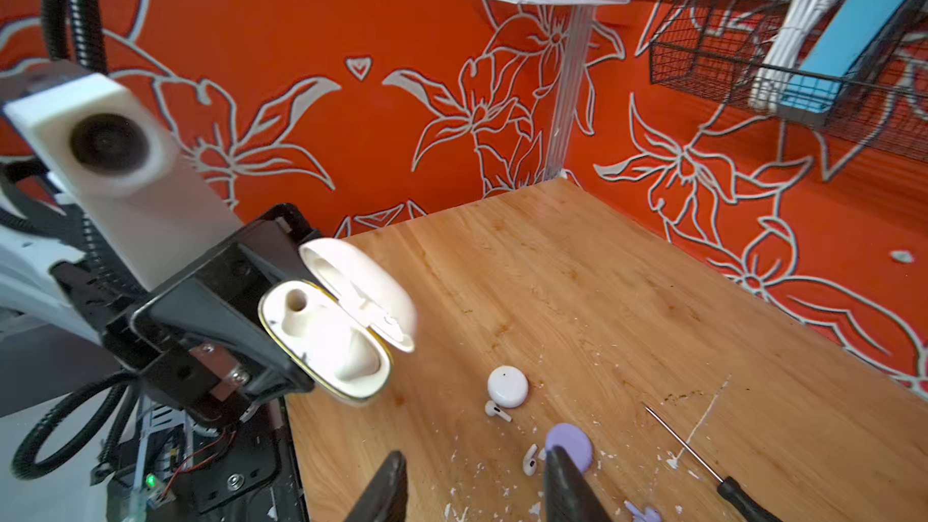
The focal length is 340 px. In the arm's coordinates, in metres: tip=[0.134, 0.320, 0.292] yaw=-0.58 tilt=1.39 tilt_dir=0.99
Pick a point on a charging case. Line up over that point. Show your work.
Charging case: at (334, 323)
Where the gripper would land: below the image
Offset right in the image ≈ -0.051 m
Offset up in the image ≈ 0.045 m
Image right, in the arm's axes = (cos(yaw), sin(yaw)) = (cos(-0.58), sin(-0.58)) = (0.836, -0.548)
Image up, in the arm's axes = (-sin(yaw), cos(yaw)) = (0.548, 0.836)
Move = offset right × image right + offset up × image up = -0.051 × (0.836, -0.548) + 0.045 × (0.548, 0.836) = (-0.018, 0.066) m
Goal = tip + move = (0.134, 0.320) + (-0.018, 0.066) = (0.116, 0.386) m
Length of the move = √((-0.018)² + 0.066²) = 0.068 m
Lined up already (within 0.02 m)? 0.068 ≥ 0.02, so no
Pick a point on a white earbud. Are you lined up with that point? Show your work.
White earbud: at (493, 410)
Where the gripper would land: below the image
Offset right in the image ≈ 0.028 m
Offset up in the image ≈ 0.180 m
Image right, in the arm's axes = (cos(yaw), sin(yaw)) = (cos(-0.58), sin(-0.58)) = (0.836, -0.548)
Image up, in the arm's axes = (-sin(yaw), cos(yaw)) = (0.548, 0.836)
Move = offset right × image right + offset up × image up = 0.028 × (0.836, -0.548) + 0.180 × (0.548, 0.836) = (0.122, 0.135) m
Goal = tip + move = (0.134, 0.320) + (0.122, 0.135) = (0.256, 0.455) m
Length of the move = √(0.122² + 0.135²) = 0.182 m
Lined up (within 0.02 m)? 0.182 ≥ 0.02, so no
